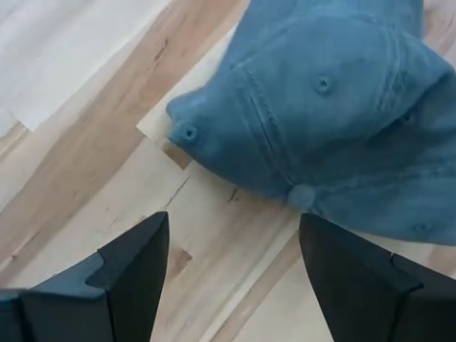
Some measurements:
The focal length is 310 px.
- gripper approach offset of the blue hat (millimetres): 76
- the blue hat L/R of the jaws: right
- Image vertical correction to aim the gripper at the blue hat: up
